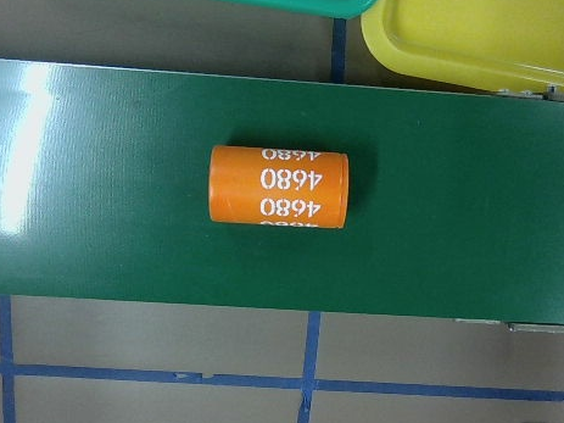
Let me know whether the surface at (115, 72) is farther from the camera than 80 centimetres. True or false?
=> False.
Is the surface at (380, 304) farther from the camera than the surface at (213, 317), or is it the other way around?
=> The surface at (213, 317).
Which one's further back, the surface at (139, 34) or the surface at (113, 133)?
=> The surface at (139, 34).
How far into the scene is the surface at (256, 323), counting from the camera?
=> Approximately 45.6 centimetres.
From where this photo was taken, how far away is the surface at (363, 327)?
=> Approximately 45.7 centimetres.
